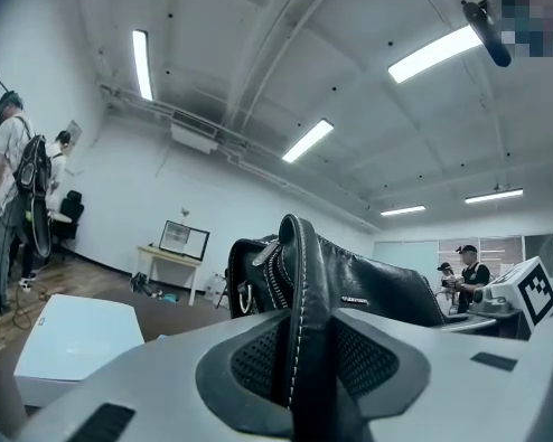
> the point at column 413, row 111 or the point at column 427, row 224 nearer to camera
the point at column 413, row 111
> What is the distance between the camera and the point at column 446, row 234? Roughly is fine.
3.2 m
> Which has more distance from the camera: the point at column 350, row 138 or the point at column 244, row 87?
the point at column 350, row 138
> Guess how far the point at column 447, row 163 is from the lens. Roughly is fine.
2.5 m
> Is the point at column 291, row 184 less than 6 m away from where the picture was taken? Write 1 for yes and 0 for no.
1
